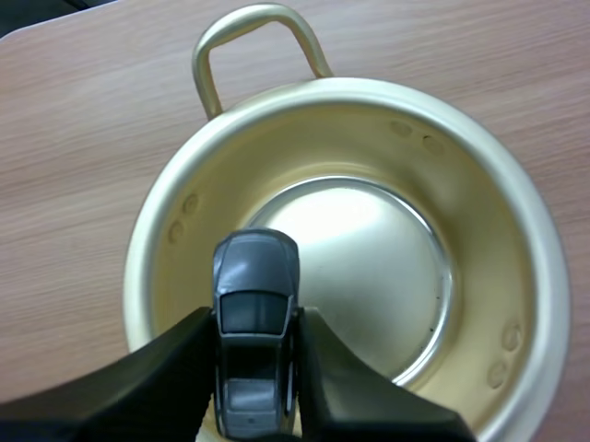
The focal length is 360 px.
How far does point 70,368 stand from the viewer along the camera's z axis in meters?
0.216

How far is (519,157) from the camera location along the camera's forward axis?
20.2 centimetres

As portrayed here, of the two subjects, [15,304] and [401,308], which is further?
[15,304]

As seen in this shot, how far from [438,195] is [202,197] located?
0.116 m

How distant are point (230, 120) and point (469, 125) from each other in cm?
9.7

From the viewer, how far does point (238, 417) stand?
10.6 cm

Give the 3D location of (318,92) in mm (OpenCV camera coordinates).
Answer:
(9, -55, 148)

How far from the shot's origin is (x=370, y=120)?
0.159 m

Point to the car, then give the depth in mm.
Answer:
(255, 304), 102 mm

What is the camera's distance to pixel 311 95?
14.9cm

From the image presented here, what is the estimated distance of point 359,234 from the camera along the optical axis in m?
0.203

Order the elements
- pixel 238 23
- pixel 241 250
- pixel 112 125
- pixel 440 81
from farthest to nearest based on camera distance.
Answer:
pixel 112 125, pixel 440 81, pixel 238 23, pixel 241 250

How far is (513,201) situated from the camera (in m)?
0.128

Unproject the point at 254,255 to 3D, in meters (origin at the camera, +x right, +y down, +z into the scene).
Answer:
(-0.012, 0.009, 0.105)

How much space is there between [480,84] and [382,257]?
0.121 meters

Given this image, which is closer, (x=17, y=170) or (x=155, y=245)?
(x=155, y=245)

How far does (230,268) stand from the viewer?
0.104 meters

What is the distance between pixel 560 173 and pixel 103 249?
0.277 m
